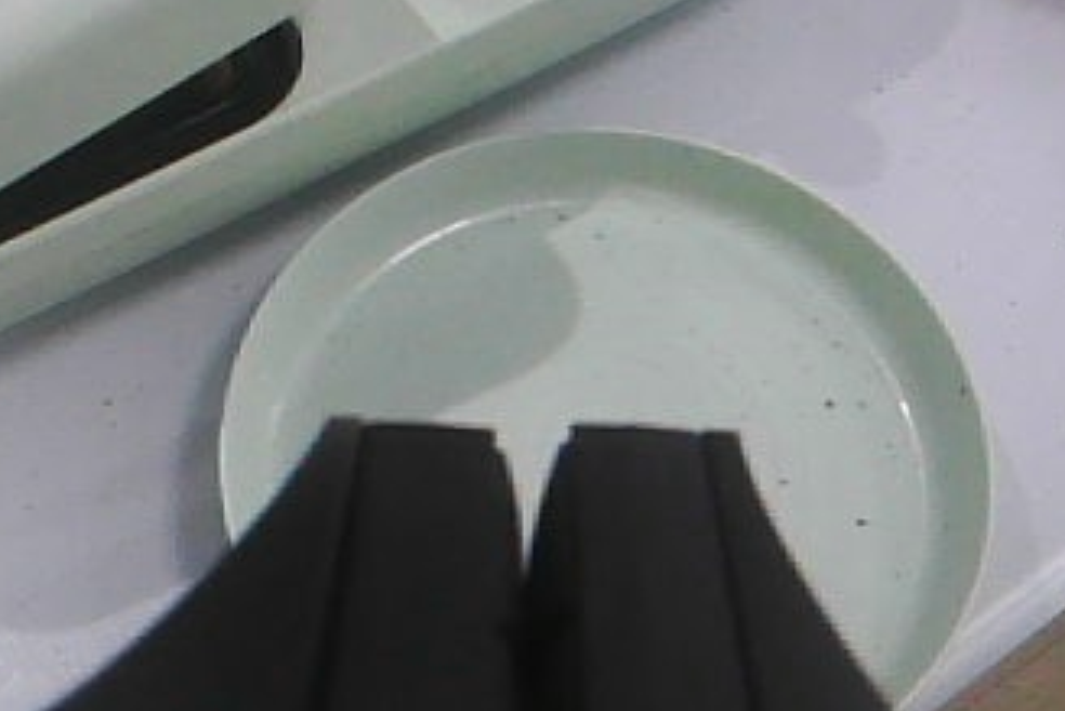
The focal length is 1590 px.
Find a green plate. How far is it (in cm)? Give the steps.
Location: (527, 284)
Edge pixels: (270, 289), (985, 468)
Apparent size = √((985 - 270)² + (468 - 289)²) = 737 px
Actual size ≈ 18.2 cm
Depth = focal length · actual size / apparent size = 1590 · 18.2 / 737 = 39.3 cm
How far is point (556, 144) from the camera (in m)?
0.44
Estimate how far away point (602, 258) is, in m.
0.43
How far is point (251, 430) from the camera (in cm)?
38.5
